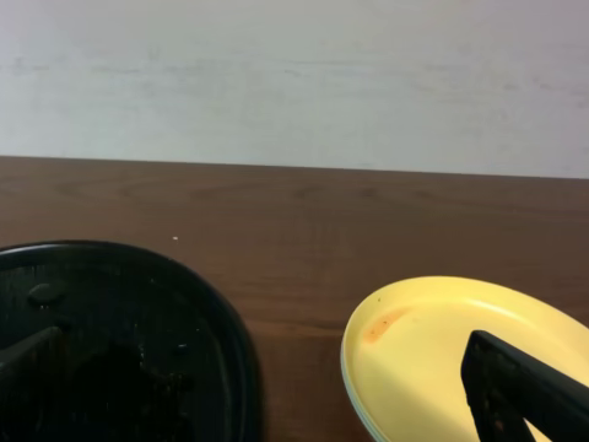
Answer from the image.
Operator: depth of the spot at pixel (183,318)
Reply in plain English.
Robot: The camera is 0.320 m from the spot at pixel (183,318).
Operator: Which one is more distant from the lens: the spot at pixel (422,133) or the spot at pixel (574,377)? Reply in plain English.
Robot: The spot at pixel (422,133) sits farther back.
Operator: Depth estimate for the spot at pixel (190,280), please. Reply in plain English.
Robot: 0.346 m, roughly.
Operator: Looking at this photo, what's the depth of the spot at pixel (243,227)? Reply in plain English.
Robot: Roughly 0.453 m from the viewpoint.
